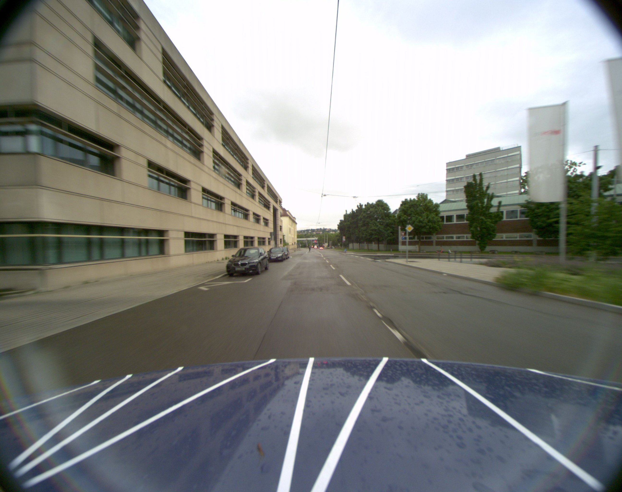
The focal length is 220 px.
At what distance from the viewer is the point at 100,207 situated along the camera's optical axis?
1022 centimetres

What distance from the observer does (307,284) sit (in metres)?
8.77

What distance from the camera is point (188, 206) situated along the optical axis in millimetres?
17476

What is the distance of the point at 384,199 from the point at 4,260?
54415mm

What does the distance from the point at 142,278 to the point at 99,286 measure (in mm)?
2160

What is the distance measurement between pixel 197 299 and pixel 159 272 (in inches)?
361

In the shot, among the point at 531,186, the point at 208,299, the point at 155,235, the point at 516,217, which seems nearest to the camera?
the point at 208,299

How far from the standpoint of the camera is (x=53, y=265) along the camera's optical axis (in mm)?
8909

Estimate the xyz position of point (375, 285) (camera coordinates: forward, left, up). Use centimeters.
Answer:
(836, -241, -141)

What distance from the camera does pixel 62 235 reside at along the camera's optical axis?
9.27 m

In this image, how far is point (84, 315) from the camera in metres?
5.77

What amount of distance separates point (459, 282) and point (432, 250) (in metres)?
40.4

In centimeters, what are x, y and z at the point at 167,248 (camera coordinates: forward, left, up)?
(1512, 999, -2)

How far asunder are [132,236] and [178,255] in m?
3.52

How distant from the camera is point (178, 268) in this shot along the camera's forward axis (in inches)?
635

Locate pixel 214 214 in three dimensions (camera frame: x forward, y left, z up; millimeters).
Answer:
(22170, 9923, 3407)

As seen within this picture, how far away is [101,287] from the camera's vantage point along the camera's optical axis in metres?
9.13

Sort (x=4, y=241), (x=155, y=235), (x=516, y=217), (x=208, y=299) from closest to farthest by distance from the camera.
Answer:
(x=208, y=299)
(x=4, y=241)
(x=155, y=235)
(x=516, y=217)

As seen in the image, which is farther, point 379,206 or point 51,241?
point 379,206

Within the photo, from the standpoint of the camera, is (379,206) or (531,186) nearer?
(531,186)

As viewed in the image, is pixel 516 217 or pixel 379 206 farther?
pixel 379 206

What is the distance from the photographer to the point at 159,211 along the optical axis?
1423cm

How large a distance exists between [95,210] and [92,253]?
209 centimetres
